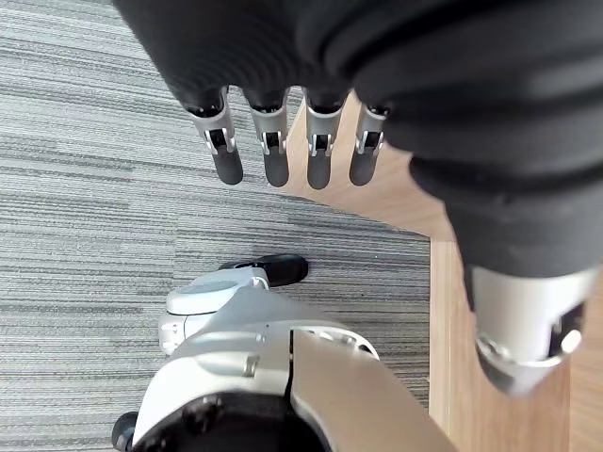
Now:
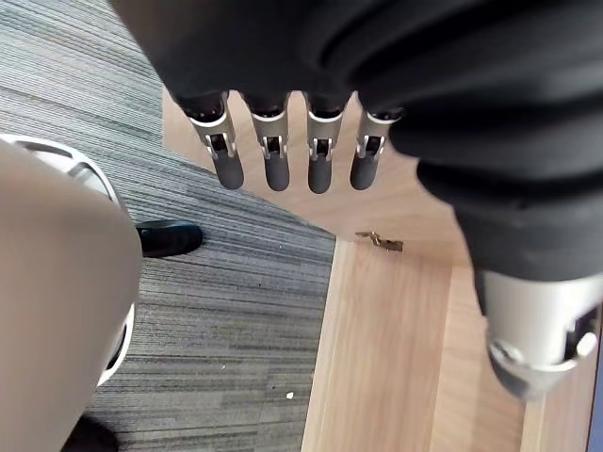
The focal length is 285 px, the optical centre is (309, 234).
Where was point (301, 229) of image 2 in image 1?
[393, 236]
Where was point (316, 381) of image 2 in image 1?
[433, 386]
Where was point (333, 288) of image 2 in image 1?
[435, 292]
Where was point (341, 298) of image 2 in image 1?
[447, 299]
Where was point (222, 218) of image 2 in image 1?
[320, 238]
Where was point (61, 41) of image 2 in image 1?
[177, 116]
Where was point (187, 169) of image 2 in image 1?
[285, 201]
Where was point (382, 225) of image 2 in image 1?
hidden
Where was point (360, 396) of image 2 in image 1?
[484, 399]
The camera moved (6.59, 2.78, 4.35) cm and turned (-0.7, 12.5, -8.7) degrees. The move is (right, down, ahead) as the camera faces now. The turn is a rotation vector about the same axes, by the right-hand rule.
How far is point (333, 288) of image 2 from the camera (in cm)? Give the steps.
Match in image 1: (435, 292)
Lens distortion: small
Without the rotation = (435, 292) rotated by (0.7, -12.5, 8.7) degrees = (357, 297)
Shift in x = 357 - 333 = 24 px
Pixels from centre = 357 - 309 = 48 px
Depth = (focal length · move right - pixels from centre · move ahead) / shift = (285 · 6.59 - 48 · 4.35) / 24 = (1878.15 - 208.8) / 24 = 1669.35 / 24 = 69.6 cm
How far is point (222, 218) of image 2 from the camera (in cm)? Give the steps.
Match in image 1: (320, 238)
Lens distortion: small
Without the rotation = (320, 238) rotated by (0.7, -12.5, 8.7) degrees = (257, 231)
Shift in x = 257 - 222 = 35 px
Pixels from centre = 257 - 309 = -52 px
Depth = (focal length · move right - pixels from centre · move ahead) / shift = (285 · 6.59 - (-52) · 4.35) / 35 = (1878.15 - (-226.2)) / 35 = 2104.35 / 35 = 60.1 cm
